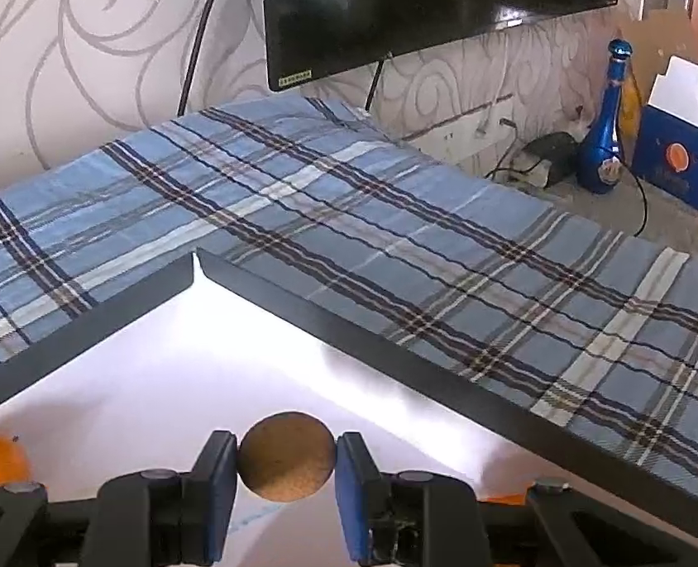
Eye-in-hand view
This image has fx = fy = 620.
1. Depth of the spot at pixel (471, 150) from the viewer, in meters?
1.083 meters.
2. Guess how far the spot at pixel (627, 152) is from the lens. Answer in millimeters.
1287 millimeters.
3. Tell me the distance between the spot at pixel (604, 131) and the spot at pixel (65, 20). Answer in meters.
1.029 meters.
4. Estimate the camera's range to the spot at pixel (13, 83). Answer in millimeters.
471 millimeters.
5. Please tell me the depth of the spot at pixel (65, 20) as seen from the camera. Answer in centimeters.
48.1 centimeters.
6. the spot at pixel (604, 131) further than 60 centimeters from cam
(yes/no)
Yes.
